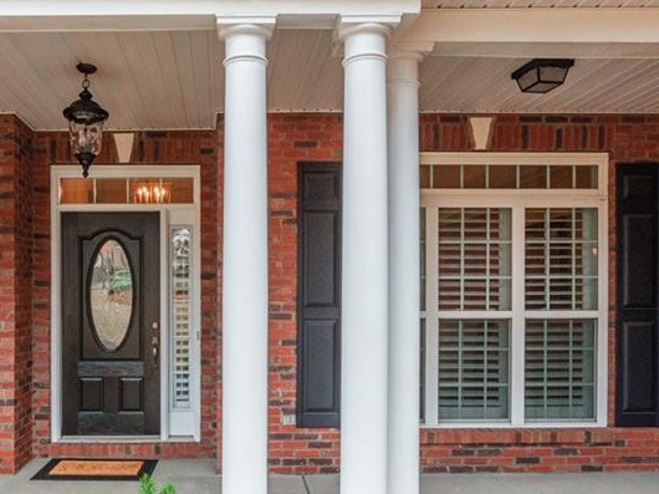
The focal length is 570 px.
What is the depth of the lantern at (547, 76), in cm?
362.0
